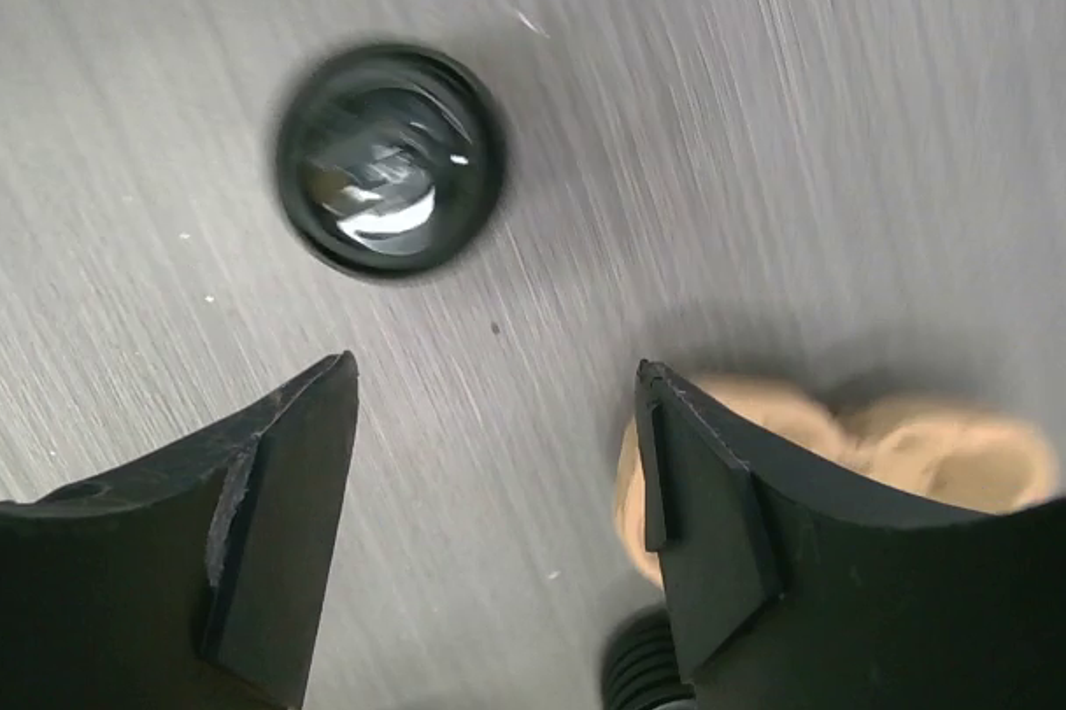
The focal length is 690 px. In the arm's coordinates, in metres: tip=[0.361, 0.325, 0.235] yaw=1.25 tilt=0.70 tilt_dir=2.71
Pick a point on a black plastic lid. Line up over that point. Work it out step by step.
Black plastic lid: at (390, 148)
Going straight down, the gripper lands at: (466, 251)
Error right in the picture ≈ -0.029 m
Error up in the picture ≈ 0.050 m
Picture right, in the arm's axes = (cos(yaw), sin(yaw)) = (cos(1.25), sin(1.25)) = (0.315, 0.949)
Picture up, in the arm's axes = (-sin(yaw), cos(yaw)) = (-0.949, 0.315)
Move = error right * picture right + error up * picture up = -0.029 * (0.315, 0.949) + 0.050 * (-0.949, 0.315) = (-0.057, -0.012) m
Target = tip + move = (0.361, 0.325) + (-0.057, -0.012) = (0.304, 0.313) m
Length of the move = sqrt((-0.057)^2 + (-0.012)^2) = 0.058 m
Lined up already (within 0.02 m)? 0.058 >= 0.02, so no
